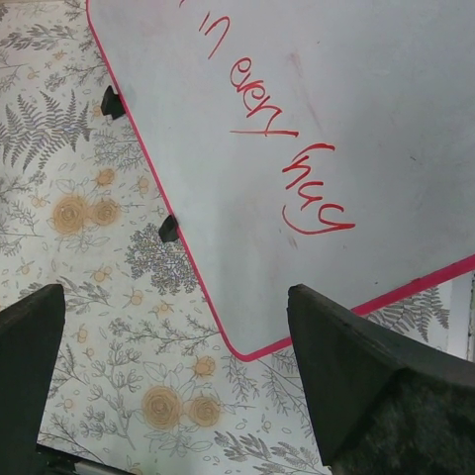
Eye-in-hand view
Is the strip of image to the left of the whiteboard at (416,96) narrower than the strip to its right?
No.

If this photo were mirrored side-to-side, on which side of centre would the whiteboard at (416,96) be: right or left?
Left.

